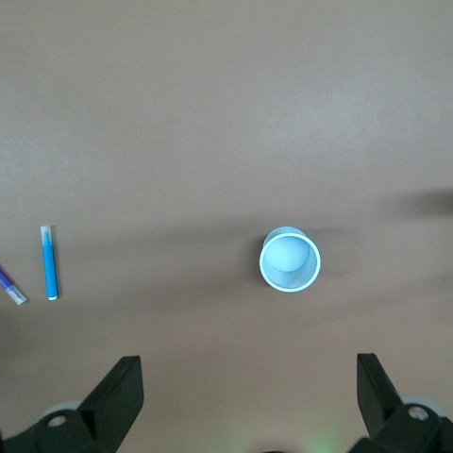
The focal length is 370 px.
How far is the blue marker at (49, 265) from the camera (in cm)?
65.9
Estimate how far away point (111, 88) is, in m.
0.59
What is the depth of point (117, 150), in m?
0.60
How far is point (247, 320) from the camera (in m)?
0.65
